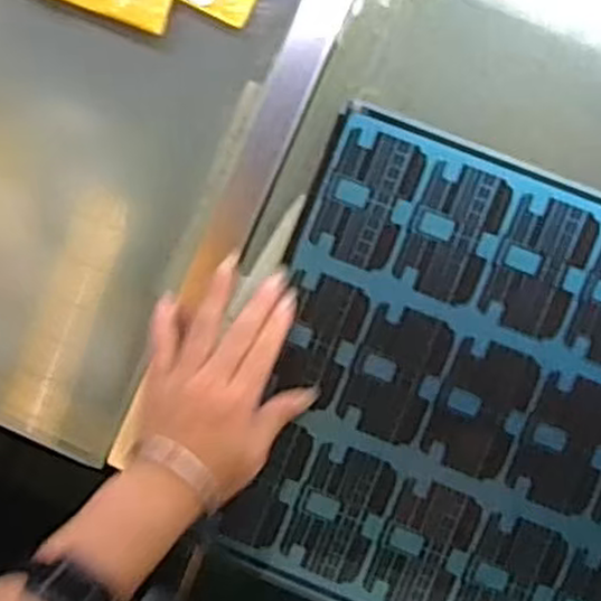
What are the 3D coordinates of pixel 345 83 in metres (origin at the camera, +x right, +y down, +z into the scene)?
(0.033, -0.149, 0.595)

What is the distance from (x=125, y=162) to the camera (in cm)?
66.0

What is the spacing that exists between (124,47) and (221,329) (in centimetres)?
22.2

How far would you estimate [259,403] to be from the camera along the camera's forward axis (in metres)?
0.543

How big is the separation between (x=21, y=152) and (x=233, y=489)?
31.8cm

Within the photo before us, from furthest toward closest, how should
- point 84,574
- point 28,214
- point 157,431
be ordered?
point 28,214 → point 157,431 → point 84,574

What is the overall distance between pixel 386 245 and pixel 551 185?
11.9 cm

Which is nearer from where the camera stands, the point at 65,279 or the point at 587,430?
the point at 587,430

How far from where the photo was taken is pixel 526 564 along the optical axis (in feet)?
1.756

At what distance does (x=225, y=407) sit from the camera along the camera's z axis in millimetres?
533

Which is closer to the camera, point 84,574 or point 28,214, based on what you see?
point 84,574

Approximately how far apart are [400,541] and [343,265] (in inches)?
7.75

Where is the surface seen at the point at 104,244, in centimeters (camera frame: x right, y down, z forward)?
(-15.4, -4.2, 67.2)

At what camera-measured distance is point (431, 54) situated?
59.2 centimetres

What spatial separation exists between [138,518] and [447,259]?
0.269m

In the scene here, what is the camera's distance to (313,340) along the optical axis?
1.882 ft

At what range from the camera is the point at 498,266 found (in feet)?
1.842

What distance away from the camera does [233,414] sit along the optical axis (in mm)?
532

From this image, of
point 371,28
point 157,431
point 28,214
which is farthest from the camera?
point 28,214

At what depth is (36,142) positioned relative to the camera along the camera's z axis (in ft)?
2.170

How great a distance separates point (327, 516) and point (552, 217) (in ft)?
0.848

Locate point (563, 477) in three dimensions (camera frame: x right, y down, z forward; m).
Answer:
(0.181, 0.121, 0.540)

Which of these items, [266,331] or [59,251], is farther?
[59,251]
